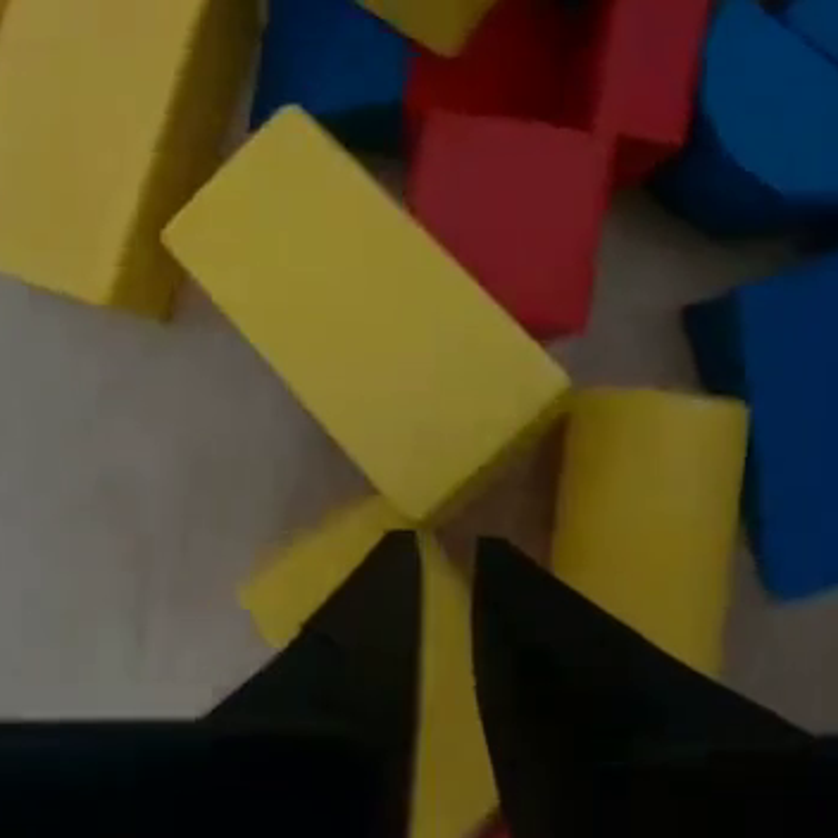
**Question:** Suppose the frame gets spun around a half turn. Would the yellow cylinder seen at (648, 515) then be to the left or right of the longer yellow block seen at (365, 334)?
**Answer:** Left

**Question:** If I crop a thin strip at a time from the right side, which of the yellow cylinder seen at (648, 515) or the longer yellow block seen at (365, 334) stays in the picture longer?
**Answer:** The longer yellow block

